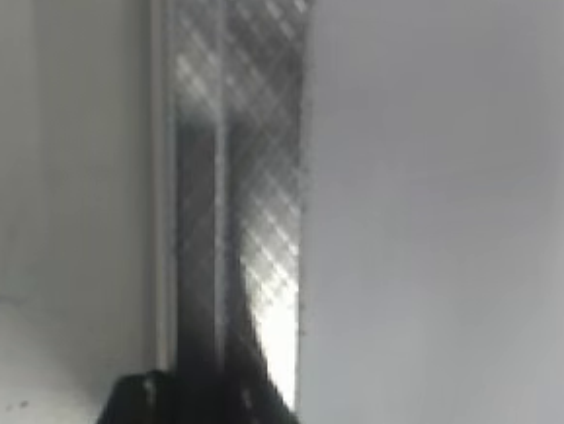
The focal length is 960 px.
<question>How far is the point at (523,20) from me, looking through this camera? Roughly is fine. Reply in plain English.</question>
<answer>It's roughly 142mm from the lens.</answer>
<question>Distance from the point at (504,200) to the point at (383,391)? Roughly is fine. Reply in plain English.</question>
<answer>Best guess: 35mm.</answer>
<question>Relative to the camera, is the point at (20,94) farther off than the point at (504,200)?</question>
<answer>No.</answer>
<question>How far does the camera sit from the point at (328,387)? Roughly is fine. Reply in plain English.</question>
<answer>Depth: 149mm.</answer>
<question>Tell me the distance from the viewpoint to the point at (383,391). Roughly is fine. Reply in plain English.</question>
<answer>It's roughly 153mm from the lens.</answer>
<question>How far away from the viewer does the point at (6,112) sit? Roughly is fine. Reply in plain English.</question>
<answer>That's 127mm.</answer>
